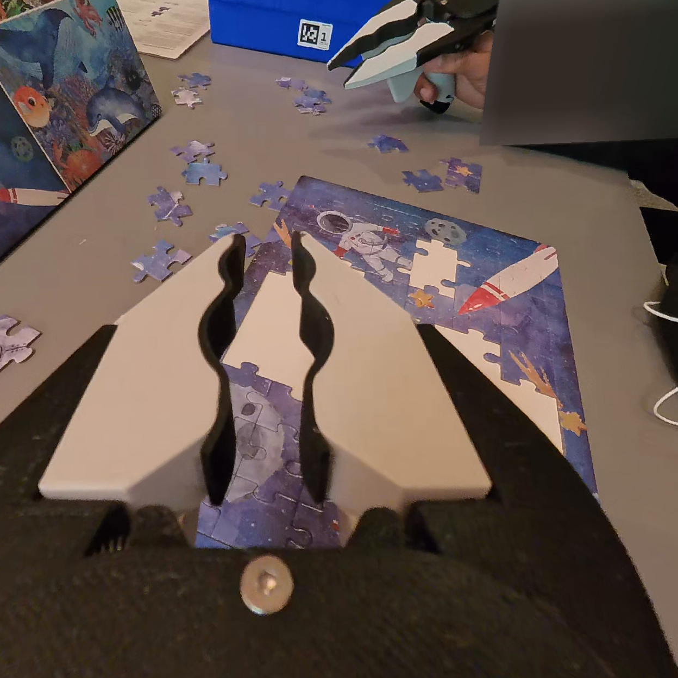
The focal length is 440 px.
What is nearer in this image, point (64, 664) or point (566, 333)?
point (64, 664)

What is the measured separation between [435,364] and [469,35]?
39.5cm

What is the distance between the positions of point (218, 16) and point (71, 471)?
24.09 inches

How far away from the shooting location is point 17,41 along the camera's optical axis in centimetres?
23.7

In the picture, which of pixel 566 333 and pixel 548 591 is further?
pixel 566 333

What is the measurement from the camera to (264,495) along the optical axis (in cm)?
20.8

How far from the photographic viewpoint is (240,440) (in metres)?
0.220

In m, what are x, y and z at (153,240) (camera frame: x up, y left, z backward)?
(0.070, 0.132, -0.287)

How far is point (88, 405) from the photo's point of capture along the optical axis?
2.86 inches

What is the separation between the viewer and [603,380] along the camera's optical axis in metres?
0.301

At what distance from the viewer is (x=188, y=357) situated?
84mm

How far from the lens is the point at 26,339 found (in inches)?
8.68

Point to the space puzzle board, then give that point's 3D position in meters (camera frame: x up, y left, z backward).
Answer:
(543, 329), at (0.009, -0.132, -0.316)

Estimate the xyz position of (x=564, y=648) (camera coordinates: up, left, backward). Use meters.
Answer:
(-0.031, -0.022, -0.054)

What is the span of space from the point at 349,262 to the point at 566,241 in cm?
19.6

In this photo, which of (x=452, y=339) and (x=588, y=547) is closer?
(x=588, y=547)

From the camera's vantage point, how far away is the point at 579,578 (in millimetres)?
64
